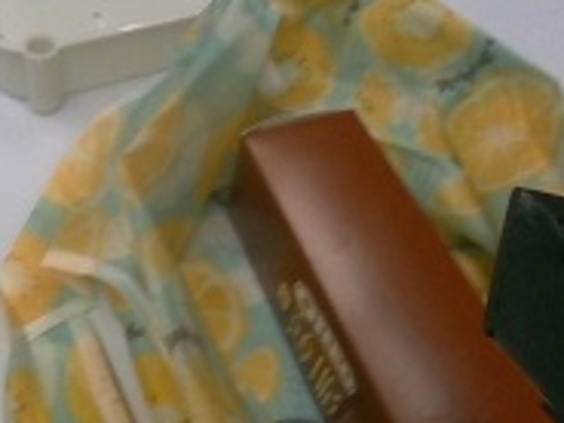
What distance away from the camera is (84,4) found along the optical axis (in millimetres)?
363

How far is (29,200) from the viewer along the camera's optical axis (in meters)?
0.28

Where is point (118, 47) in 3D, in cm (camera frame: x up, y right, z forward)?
(7.8, -7.8, 30.7)

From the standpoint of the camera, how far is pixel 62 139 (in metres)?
0.30

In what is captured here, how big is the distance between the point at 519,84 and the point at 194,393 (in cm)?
18.4

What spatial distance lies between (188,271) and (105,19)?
0.548ft

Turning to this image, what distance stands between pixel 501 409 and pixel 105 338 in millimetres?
127

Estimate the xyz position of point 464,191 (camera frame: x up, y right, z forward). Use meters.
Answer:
(0.008, 0.070, 0.284)

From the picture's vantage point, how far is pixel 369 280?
0.735 ft

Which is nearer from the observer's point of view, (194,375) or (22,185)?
(194,375)

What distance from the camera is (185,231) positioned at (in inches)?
10.28

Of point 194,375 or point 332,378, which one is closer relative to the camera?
point 194,375

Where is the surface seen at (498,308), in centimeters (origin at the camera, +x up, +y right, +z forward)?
(-1.3, 2.9, 9.9)

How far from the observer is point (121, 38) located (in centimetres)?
30.3

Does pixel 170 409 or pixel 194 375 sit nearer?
pixel 194 375

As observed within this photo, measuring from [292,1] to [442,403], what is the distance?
0.564ft

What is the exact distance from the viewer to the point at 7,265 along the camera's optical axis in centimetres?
24.4

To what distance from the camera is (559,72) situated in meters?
0.41

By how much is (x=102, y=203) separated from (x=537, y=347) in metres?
0.19

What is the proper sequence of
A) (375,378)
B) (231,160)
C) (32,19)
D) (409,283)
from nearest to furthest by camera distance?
(375,378)
(409,283)
(231,160)
(32,19)

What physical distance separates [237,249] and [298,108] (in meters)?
0.07

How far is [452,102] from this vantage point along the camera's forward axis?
11.87 inches

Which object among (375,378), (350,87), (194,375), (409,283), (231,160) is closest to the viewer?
(194,375)
